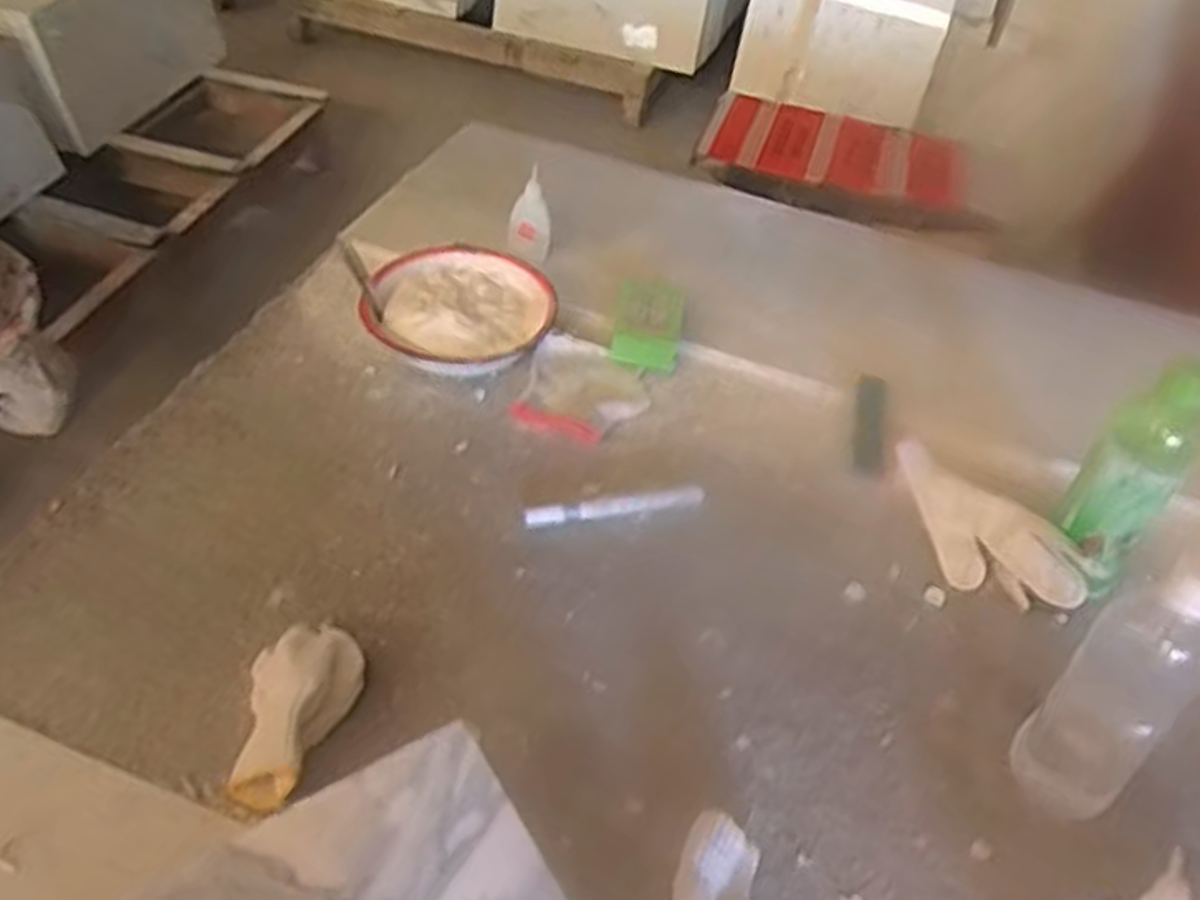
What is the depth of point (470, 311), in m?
0.915
